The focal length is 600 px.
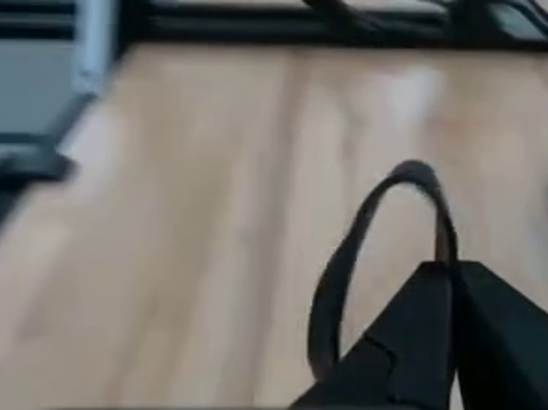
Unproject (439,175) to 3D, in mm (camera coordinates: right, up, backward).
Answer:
(129, 23, -454)

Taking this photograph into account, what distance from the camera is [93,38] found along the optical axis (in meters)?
0.591

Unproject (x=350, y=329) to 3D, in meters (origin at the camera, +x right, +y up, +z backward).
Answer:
(0.045, -0.072, -0.346)

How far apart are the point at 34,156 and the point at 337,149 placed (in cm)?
22.8

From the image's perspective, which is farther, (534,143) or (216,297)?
(534,143)

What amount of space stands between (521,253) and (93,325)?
0.267 metres

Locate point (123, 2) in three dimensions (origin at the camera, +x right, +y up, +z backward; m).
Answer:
(-0.146, 0.203, -0.629)

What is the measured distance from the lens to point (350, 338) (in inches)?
13.43

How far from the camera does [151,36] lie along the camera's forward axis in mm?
657

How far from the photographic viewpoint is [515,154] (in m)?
0.470

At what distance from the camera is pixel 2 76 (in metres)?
2.445

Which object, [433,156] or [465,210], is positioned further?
[433,156]

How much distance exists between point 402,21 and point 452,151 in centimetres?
22.6

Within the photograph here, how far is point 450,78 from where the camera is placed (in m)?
0.576

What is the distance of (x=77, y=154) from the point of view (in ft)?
1.654

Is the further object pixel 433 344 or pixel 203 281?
pixel 203 281

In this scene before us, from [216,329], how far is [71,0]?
49.1cm

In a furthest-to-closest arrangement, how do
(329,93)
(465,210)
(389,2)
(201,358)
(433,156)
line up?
(389,2), (329,93), (433,156), (465,210), (201,358)

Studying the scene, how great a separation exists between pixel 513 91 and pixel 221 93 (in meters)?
0.278

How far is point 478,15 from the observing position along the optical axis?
0.610m

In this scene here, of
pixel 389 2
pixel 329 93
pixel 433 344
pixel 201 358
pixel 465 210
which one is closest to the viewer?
pixel 433 344

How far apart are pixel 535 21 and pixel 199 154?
15.66 inches

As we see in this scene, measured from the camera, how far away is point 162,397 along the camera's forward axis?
32.4 cm
